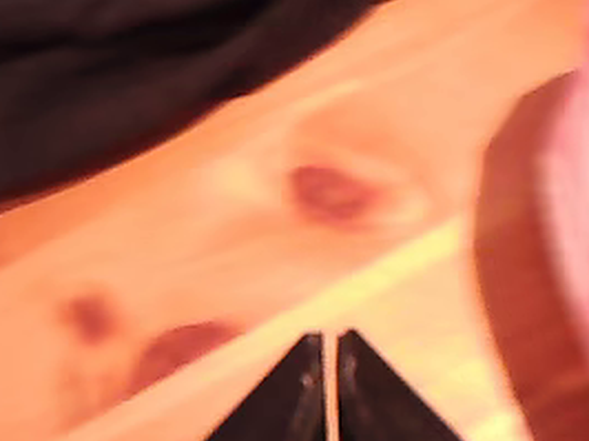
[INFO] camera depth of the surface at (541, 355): 24.0 cm.
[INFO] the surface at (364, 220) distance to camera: 25.8 cm.
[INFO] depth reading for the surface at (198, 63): 25.5 cm.
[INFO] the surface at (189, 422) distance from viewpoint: 23.9 cm.
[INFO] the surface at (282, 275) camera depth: 25.3 cm.
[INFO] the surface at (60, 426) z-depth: 24.0 cm.
